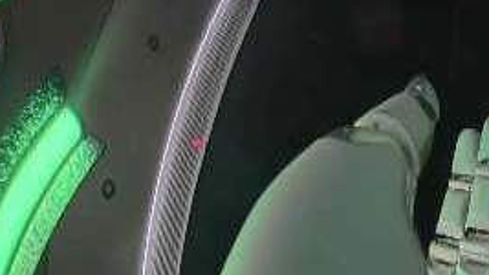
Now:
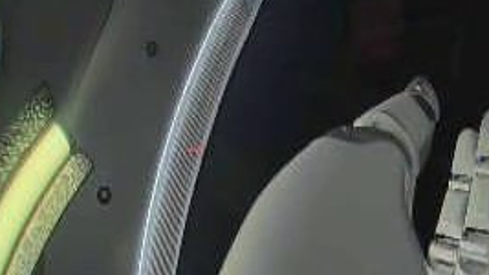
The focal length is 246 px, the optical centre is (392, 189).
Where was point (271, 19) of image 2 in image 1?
[271, 13]
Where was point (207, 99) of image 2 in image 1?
[208, 94]
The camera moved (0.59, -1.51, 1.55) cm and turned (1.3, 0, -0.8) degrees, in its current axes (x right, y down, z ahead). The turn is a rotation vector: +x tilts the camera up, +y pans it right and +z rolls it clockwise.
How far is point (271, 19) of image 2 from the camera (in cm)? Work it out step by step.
In image 1: (271, 13)
Lens distortion: too large to triangulate
Depth by eye ~ 125.9 cm
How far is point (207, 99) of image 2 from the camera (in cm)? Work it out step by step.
In image 1: (208, 94)
Lens distortion: too large to triangulate
Depth by eye ~ 122.4 cm
